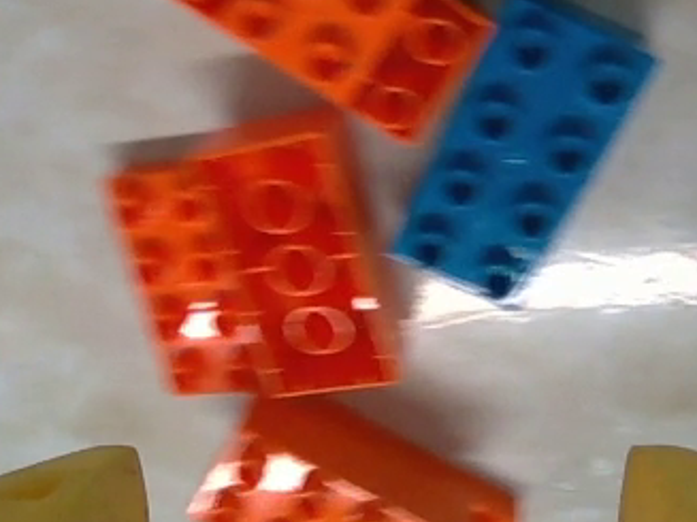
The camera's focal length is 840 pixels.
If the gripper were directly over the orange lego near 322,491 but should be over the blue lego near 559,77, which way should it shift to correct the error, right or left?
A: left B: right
B
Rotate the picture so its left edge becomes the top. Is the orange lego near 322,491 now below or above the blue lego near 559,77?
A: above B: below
A
